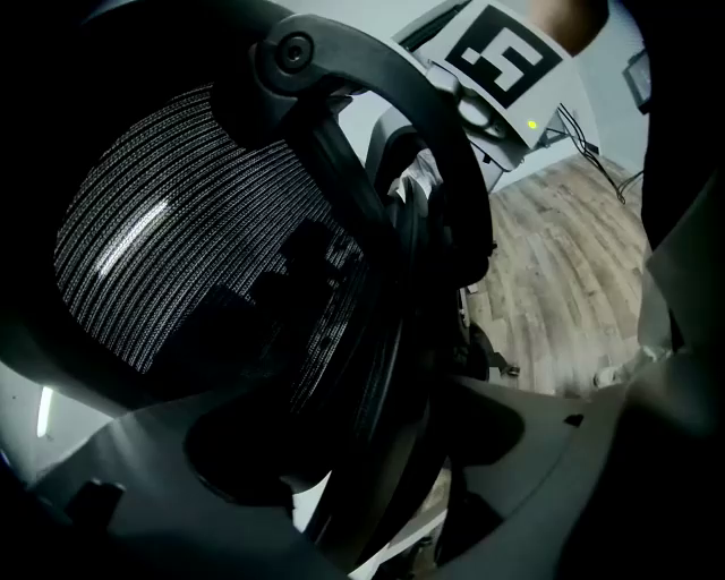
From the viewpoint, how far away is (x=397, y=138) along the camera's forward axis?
4.60 inches

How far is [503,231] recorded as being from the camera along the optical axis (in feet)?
3.857

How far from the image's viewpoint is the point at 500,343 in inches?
32.82

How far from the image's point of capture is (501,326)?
2.880 feet

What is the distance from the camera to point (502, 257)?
42.92 inches

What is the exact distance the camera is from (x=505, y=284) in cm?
97.8

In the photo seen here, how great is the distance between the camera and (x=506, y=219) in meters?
1.196

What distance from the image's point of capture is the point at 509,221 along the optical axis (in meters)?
1.166
